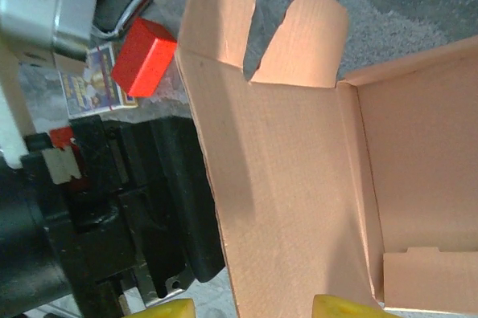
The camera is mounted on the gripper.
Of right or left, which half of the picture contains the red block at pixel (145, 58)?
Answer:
left
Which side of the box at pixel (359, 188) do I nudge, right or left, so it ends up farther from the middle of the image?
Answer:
left
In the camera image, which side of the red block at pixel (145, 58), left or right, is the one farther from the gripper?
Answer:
left
